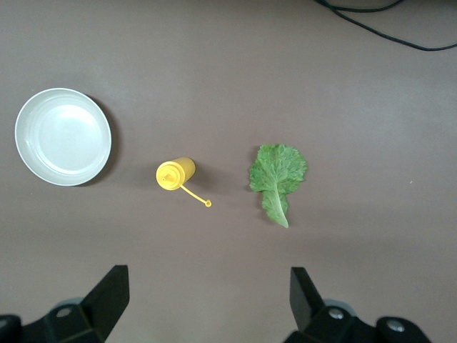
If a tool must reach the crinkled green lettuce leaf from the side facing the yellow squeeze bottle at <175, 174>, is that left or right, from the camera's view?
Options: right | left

left

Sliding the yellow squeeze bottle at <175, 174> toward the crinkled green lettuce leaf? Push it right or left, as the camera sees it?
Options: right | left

right

